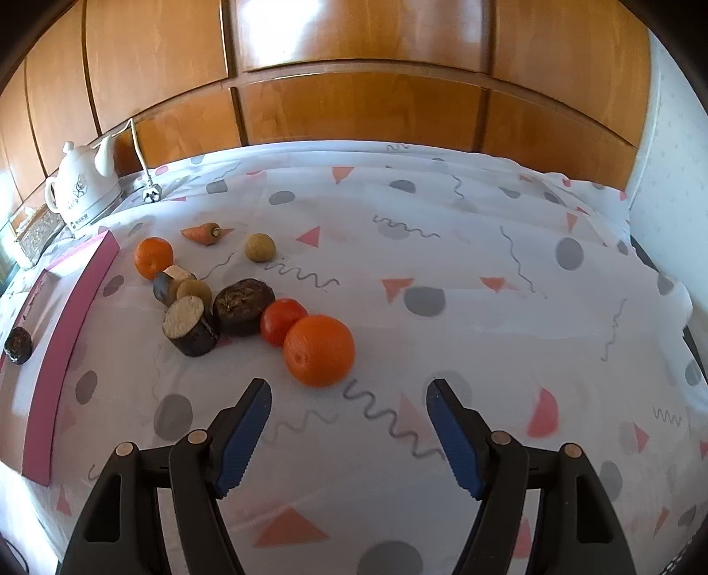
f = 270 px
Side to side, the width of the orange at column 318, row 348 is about 38 millimetres.
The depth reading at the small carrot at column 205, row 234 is 233 millimetres.
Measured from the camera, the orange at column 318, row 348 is 133 millimetres away.
